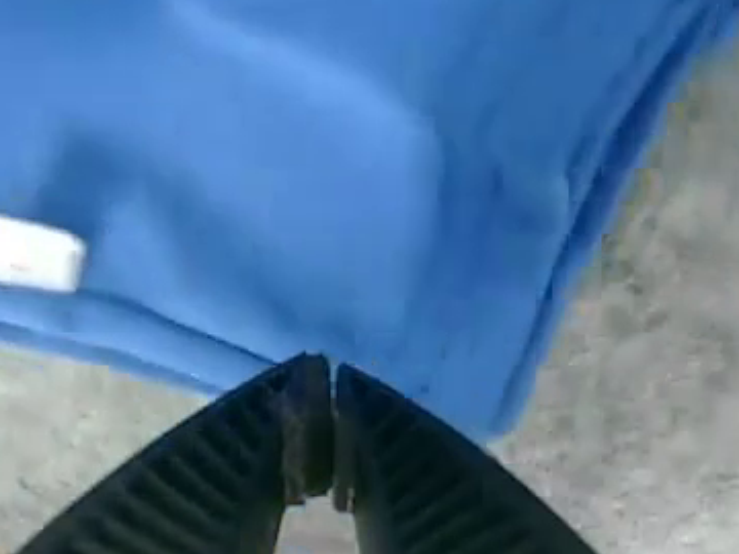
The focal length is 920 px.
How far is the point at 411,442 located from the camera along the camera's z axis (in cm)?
11.6

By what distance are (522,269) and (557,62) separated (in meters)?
0.038

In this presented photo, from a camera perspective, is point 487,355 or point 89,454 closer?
point 487,355

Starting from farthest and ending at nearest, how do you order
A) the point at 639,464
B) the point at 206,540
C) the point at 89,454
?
1. the point at 89,454
2. the point at 639,464
3. the point at 206,540

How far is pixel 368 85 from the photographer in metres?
0.142

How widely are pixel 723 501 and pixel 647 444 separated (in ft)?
0.081

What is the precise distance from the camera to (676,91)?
142 mm

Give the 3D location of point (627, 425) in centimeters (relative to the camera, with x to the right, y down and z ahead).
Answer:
(5.3, 3.1, 19.1)

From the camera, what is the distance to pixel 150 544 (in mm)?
96

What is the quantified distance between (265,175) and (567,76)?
2.06 inches

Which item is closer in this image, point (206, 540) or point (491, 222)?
point (206, 540)

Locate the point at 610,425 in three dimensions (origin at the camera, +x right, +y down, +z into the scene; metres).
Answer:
(0.050, 0.031, 0.192)

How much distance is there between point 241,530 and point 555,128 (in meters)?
0.077

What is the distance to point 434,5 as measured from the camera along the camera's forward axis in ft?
0.436

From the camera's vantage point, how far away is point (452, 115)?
5.65 inches

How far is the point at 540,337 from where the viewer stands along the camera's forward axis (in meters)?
0.169

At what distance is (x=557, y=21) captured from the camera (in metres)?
0.132

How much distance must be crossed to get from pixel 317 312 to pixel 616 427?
69 mm

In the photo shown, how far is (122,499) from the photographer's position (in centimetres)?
10.2

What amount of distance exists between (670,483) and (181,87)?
5.19 inches

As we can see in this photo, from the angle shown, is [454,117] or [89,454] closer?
[454,117]

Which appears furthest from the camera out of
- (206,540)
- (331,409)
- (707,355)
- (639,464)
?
(639,464)

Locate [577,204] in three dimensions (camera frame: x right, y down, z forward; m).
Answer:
(0.034, -0.012, 0.150)
